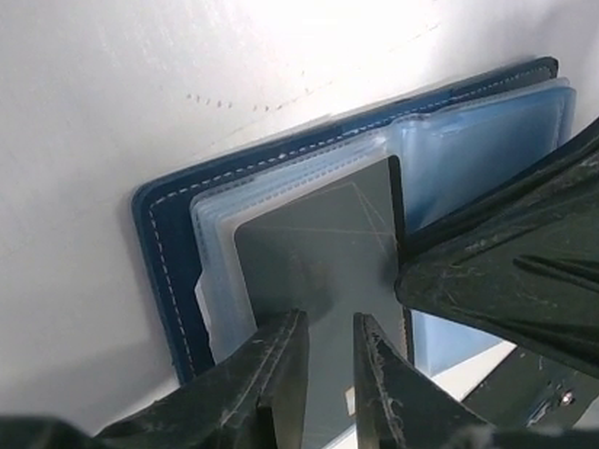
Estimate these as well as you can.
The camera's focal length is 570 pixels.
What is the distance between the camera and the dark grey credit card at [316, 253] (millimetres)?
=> 153mm from the camera.
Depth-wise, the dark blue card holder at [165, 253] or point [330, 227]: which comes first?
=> The dark blue card holder at [165, 253] is nearer the lens.
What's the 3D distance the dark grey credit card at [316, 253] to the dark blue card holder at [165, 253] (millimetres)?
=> Straight line: 41mm.
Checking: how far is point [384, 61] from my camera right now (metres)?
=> 0.158m or so.
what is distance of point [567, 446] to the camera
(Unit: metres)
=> Its depth is about 0.031m.
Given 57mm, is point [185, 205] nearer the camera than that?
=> No
